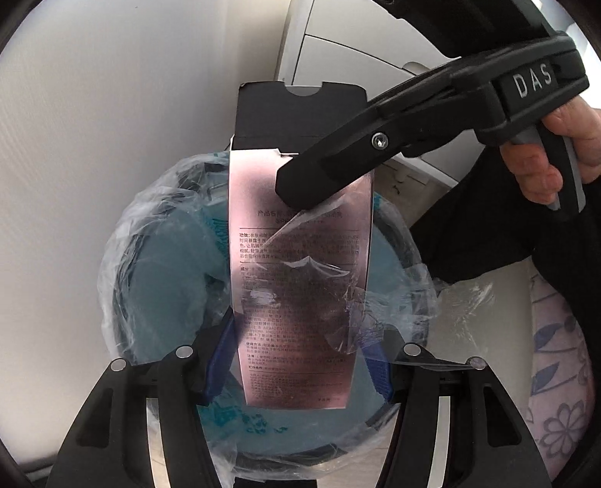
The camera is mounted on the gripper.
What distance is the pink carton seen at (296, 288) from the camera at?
approximately 10 centimeters
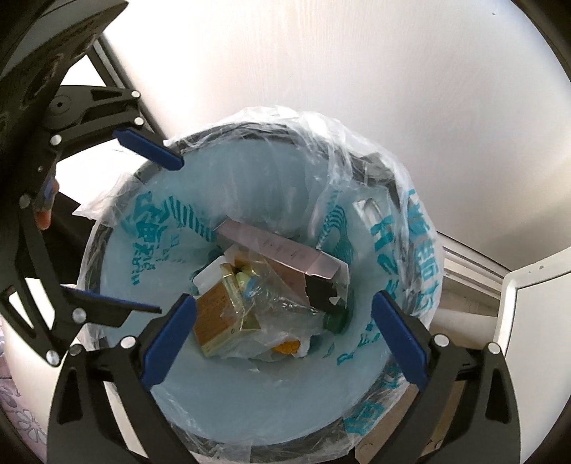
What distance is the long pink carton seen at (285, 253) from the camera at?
approximately 19 centimeters
